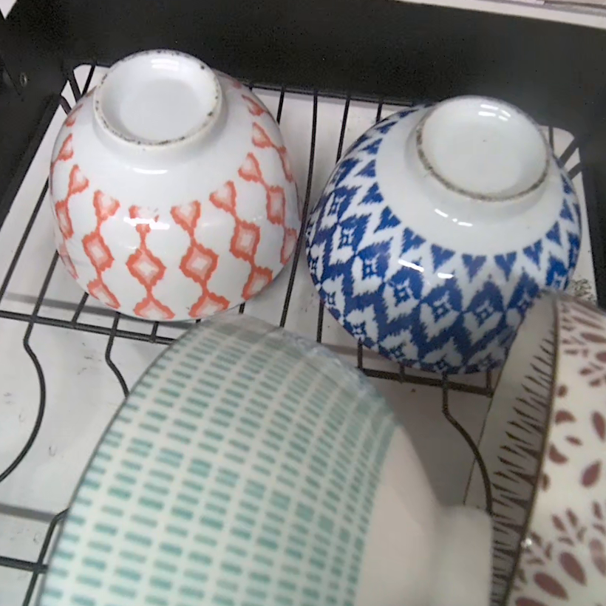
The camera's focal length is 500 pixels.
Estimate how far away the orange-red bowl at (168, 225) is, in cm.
20.1
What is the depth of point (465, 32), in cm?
22.4
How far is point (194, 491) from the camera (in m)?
0.073
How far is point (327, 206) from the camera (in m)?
0.208
